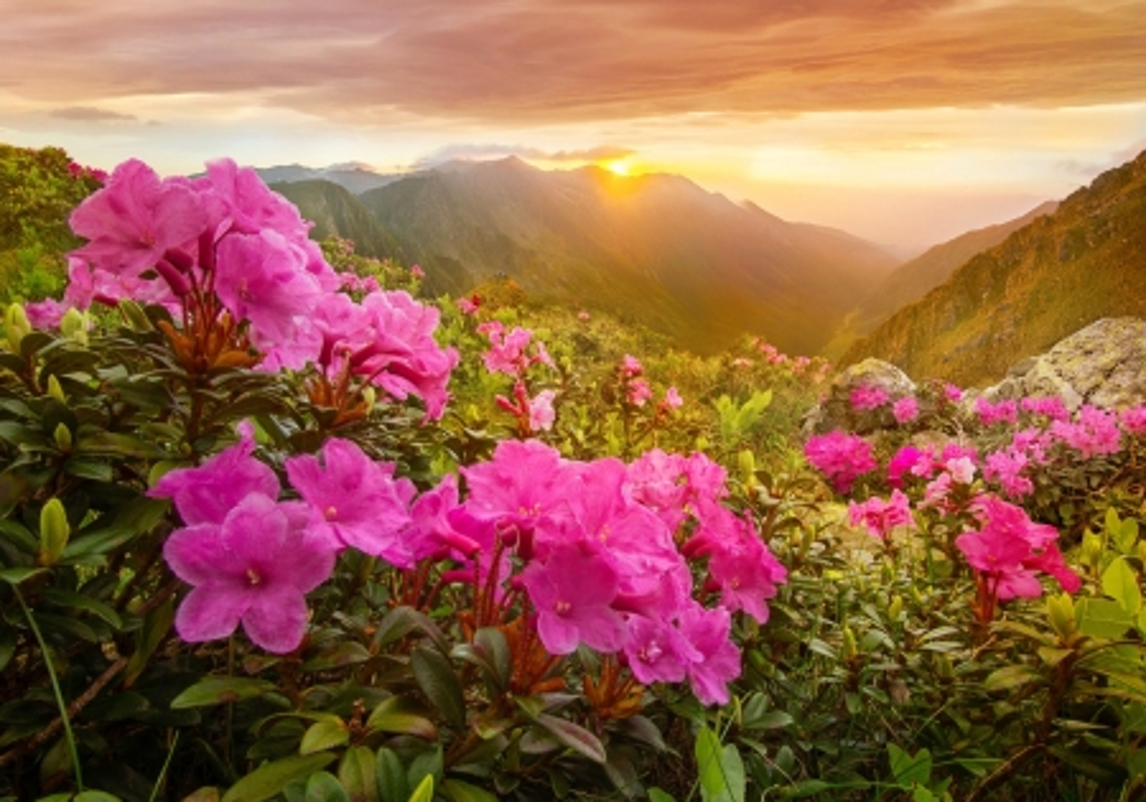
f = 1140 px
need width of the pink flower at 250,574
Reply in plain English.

Around 4.1 centimeters across.

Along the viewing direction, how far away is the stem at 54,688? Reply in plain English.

32.2 centimeters.

